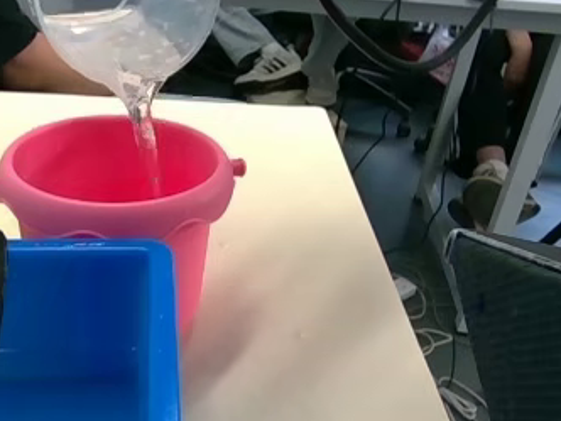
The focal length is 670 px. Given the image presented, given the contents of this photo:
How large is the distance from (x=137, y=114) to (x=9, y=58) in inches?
27.45

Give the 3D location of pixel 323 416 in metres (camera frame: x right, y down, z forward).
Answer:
(0.020, 0.096, 0.306)

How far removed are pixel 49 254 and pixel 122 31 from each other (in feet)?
0.368

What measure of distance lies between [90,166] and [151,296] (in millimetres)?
135

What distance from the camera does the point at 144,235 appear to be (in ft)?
0.920

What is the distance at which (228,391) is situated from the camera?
12.34 inches

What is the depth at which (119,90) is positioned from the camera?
1.016ft

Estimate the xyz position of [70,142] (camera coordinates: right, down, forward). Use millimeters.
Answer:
(-111, -36, 346)

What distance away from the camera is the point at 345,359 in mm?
345

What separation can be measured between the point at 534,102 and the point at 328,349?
1.067 metres

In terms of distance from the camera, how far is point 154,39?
31.0 cm

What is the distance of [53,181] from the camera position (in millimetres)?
335

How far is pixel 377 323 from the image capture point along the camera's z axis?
375 mm

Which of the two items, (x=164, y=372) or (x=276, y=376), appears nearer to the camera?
(x=164, y=372)

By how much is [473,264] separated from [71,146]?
28.7 centimetres

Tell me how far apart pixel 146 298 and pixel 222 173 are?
7.5 centimetres

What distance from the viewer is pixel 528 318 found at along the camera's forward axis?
8.2 centimetres

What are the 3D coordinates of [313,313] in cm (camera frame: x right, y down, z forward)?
(1.8, 5.8, 37.6)

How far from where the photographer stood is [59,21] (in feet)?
0.993
